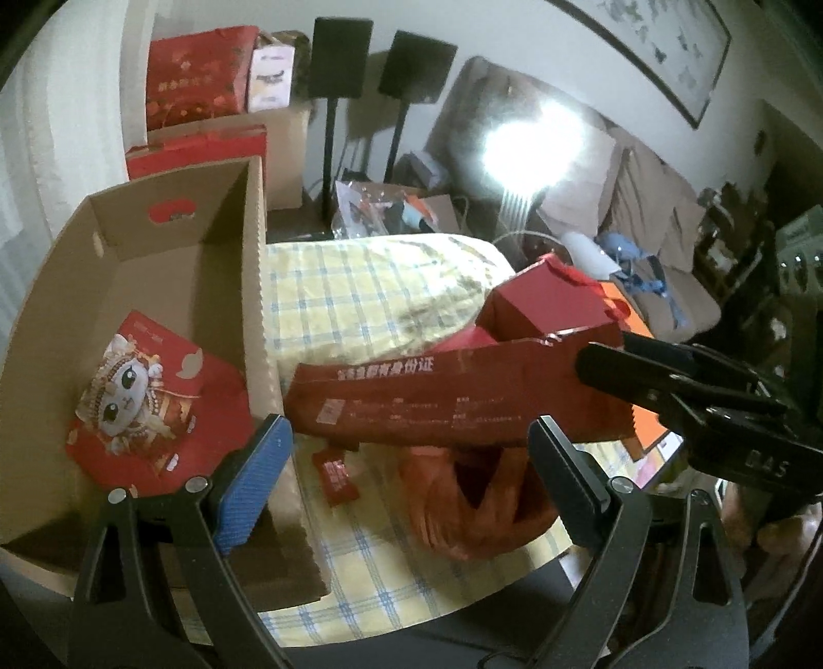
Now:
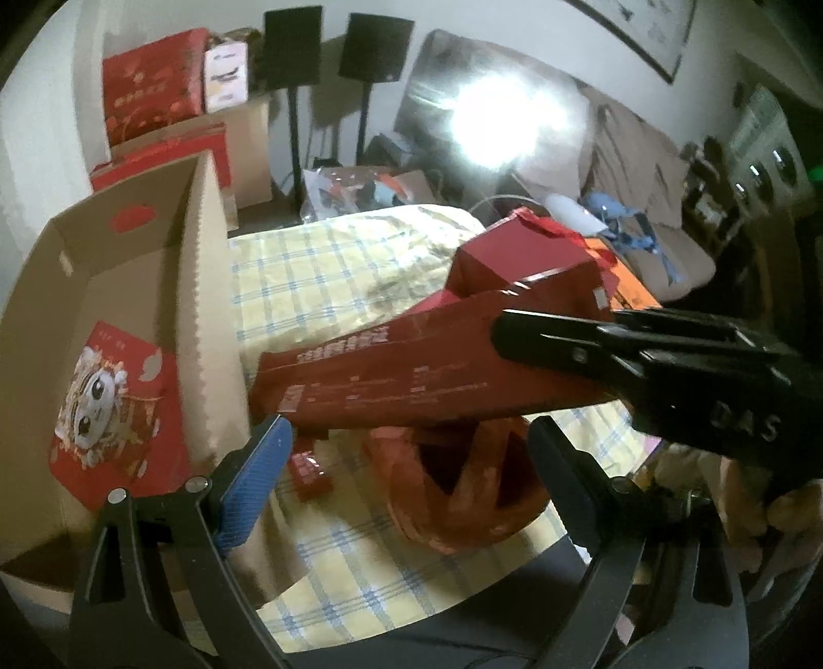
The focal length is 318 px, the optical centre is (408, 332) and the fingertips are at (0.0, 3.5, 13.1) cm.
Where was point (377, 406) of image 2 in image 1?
[420, 428]
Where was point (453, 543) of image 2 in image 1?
[471, 552]
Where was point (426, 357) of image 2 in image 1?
[467, 389]
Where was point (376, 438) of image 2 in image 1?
[415, 455]
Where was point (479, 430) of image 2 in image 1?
[503, 455]
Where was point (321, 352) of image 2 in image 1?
[364, 372]
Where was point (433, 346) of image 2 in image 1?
[475, 381]
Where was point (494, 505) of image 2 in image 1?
[511, 520]
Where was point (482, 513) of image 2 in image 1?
[498, 527]
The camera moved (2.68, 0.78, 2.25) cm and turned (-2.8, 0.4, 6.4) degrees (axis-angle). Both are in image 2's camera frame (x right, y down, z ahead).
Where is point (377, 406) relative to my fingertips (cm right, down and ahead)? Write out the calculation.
Match in image 1: (420, 428)
Lens distortion: small
Corrected for the turn = (420, 428) rotated by (2.8, -0.4, -6.4) degrees = (427, 410)
Parallax in x = 427 − 377 = 50 px
Pixels from centre = 427 − 408 = 19 px
Depth = (focal length × move right − pixels from centre × move ahead) ÷ parallax = (318 × 2.68 − 19 × 2.25) ÷ 50 = (852.24 − 42.75) ÷ 50 = 809.49 ÷ 50 = 16.2 cm
Right of the camera = (x − centre x) × depth ÷ focal length = (377 − 408) × 16.2 ÷ 318 = -1.6 cm
Down from the camera = (y − centre y) × depth ÷ focal length = (406 − 332) × 16.2 ÷ 318 = 3.8 cm
Offset = (right, down, depth) − fingertips = (-1.6, 3.8, 16.2) − (0.0, 3.5, 13.1) = (-1.6, 0.3, 3.1) cm
Between the fingers? no
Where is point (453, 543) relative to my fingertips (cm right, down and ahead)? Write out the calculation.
Match in image 1: (471, 552)
Lens distortion: too large to triangulate
Depth by eye ≈ 12.9 cm
Right of the camera ≈ 2.2 cm
Down from the camera ≈ 10.2 cm
Offset = (right, down, depth) − fingertips = (2.2, 10.2, 12.9) − (0.0, 3.5, 13.1) = (2.2, 6.7, -0.2) cm
Between the fingers? no
